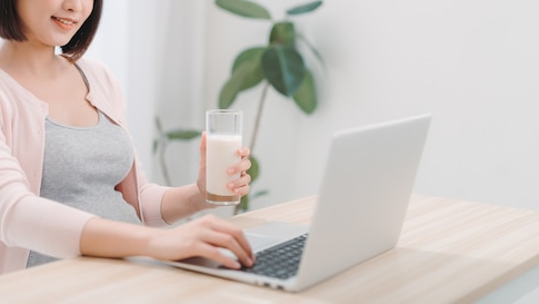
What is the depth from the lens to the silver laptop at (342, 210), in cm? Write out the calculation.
Opposite edges: (224, 277), (431, 116)
Real span across the line of sight ≈ 35.7 cm
Apparent span = √((431 − 224)² + (277 − 116)²) = 262 px
Focal length ≈ 800 px
Depth = focal length × real span ÷ apparent span = 800 × 35.7 ÷ 262 = 109.0 cm
